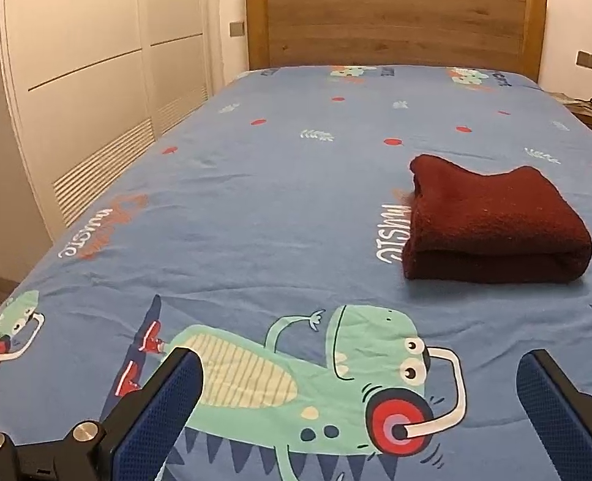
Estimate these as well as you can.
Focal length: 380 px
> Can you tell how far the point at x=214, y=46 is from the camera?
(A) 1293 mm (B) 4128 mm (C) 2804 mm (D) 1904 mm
D
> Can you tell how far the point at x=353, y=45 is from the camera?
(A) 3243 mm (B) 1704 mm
B
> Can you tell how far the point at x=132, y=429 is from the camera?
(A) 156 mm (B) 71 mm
B
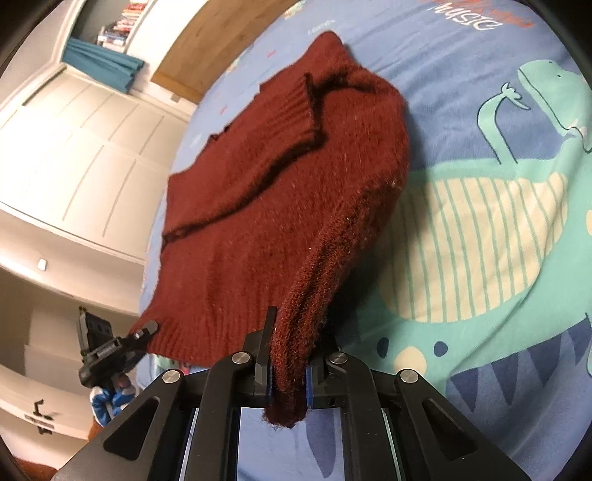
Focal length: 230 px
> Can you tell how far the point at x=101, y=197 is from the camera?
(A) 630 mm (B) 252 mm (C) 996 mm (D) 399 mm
C
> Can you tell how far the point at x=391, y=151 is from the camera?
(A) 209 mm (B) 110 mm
B
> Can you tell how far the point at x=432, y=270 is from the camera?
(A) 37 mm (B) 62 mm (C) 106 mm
C
